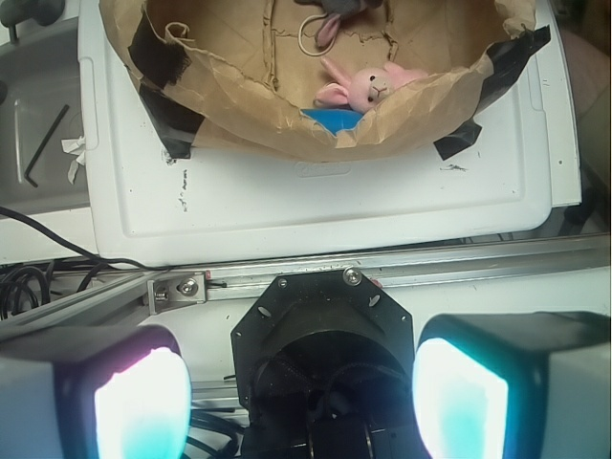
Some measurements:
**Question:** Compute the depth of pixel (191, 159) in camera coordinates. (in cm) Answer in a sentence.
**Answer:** I'd say 28.7 cm.

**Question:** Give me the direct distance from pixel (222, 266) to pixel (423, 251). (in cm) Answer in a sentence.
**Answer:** The distance is about 17.9 cm.

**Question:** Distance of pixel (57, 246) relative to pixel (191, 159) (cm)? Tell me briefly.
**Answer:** Looks like 17.4 cm.

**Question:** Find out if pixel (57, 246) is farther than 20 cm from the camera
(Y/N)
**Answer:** Y

